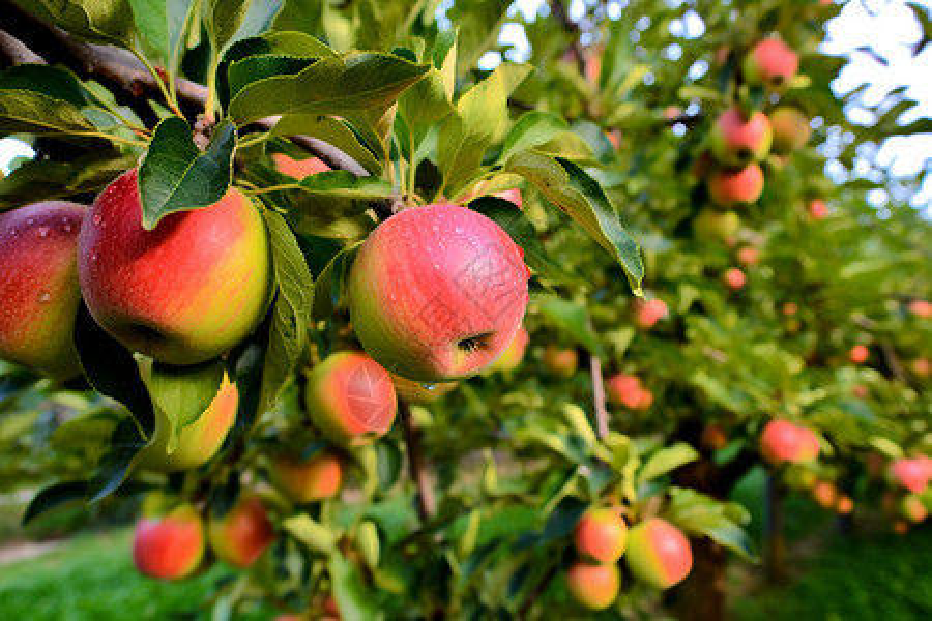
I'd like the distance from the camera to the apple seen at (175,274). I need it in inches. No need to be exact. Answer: The apple seen at (175,274) sits about 10 in away.
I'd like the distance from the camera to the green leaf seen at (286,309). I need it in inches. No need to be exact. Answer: The green leaf seen at (286,309) sits about 11 in away.
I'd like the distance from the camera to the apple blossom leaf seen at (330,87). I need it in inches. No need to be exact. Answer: The apple blossom leaf seen at (330,87) sits about 10 in away.
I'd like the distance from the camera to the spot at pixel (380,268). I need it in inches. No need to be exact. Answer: The spot at pixel (380,268) sits about 11 in away.
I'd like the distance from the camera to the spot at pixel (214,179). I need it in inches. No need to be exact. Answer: The spot at pixel (214,179) sits about 9 in away.
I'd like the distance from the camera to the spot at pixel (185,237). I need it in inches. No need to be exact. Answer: The spot at pixel (185,237) sits about 11 in away.
